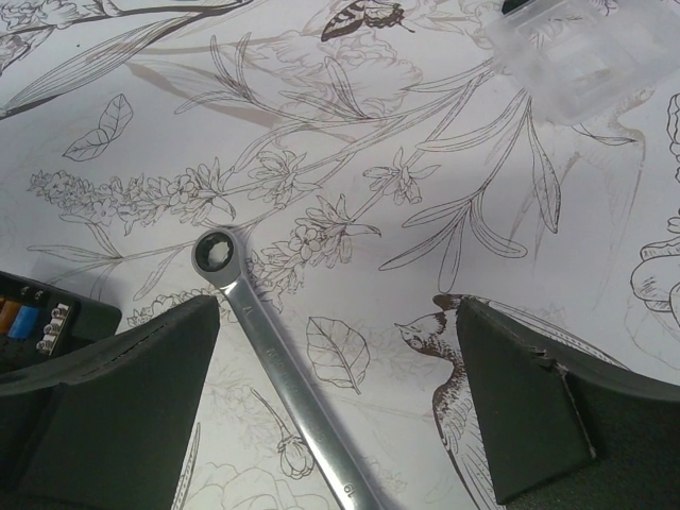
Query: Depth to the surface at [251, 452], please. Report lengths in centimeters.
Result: 23 cm
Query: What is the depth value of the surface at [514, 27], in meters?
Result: 0.27 m
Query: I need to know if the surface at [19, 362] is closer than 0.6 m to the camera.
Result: yep
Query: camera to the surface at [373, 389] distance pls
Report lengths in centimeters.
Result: 22 cm
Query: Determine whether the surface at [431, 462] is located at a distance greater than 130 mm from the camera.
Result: yep
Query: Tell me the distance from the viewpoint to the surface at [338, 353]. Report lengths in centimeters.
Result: 23 cm
